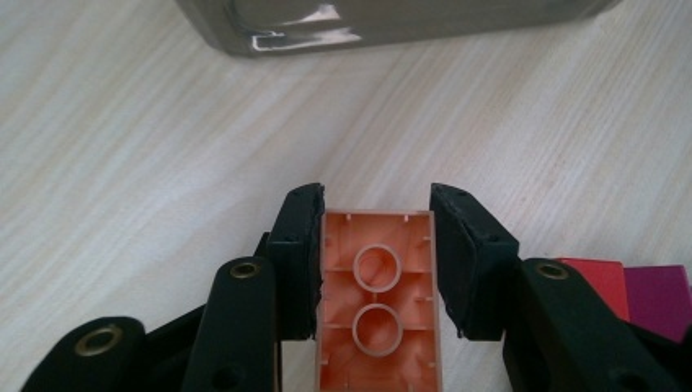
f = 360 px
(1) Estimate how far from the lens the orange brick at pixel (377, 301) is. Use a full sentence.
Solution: In camera coordinates, the orange brick at pixel (377, 301) has a depth of 8.5 centimeters.
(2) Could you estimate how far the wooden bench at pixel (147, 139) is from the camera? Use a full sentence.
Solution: In this image, the depth of the wooden bench at pixel (147, 139) is roughly 14.8 centimeters.
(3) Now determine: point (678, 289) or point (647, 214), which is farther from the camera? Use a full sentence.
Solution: As for point (678, 289) and point (647, 214), the farther away is point (647, 214).
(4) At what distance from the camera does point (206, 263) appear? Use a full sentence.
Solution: Point (206, 263) sits 13.6 centimeters from the camera.
